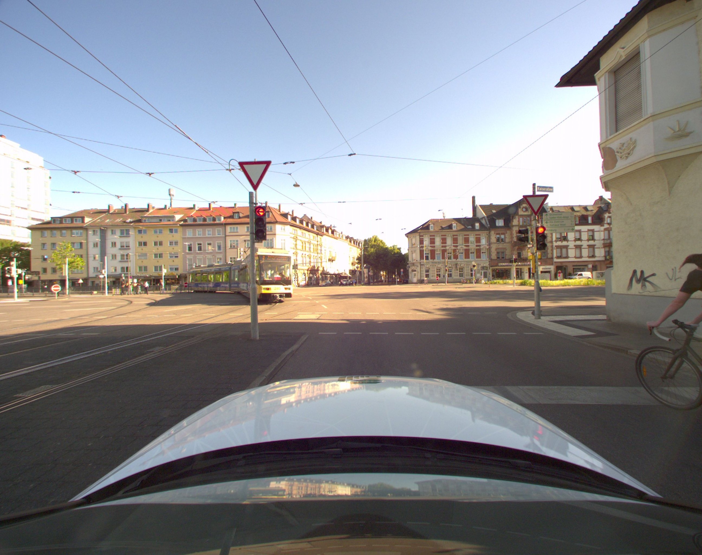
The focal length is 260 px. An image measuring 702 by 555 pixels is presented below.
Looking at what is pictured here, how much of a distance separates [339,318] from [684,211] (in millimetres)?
9067

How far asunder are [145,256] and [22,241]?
5393 cm

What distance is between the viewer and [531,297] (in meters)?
16.6

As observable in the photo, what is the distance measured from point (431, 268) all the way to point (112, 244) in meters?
71.1

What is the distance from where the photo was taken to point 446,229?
57456mm

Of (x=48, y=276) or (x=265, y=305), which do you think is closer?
(x=265, y=305)

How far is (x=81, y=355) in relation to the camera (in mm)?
5232

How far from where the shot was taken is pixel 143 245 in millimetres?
61405

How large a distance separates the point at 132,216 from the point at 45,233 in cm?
2178

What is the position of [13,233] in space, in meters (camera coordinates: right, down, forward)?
(-97.40, -11.85, 74.82)

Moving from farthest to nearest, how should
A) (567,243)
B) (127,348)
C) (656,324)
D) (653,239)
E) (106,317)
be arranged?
(567,243)
(106,317)
(653,239)
(127,348)
(656,324)

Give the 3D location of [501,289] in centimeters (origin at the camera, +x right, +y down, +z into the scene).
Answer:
(1366, 124, 2461)

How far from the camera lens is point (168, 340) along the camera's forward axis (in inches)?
247

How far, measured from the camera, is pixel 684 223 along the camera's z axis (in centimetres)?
585

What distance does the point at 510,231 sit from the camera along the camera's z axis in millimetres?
57199

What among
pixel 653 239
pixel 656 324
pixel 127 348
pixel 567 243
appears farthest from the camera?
pixel 567 243

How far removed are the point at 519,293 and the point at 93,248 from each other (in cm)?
8122

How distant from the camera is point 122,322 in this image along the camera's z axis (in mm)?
9396

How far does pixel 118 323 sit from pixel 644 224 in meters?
16.0

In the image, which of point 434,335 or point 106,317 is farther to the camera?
point 106,317

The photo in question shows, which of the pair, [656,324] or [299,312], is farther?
[299,312]

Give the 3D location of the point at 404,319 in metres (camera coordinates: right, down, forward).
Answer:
(1.68, 1.49, 9.05)

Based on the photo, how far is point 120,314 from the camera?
11951 millimetres
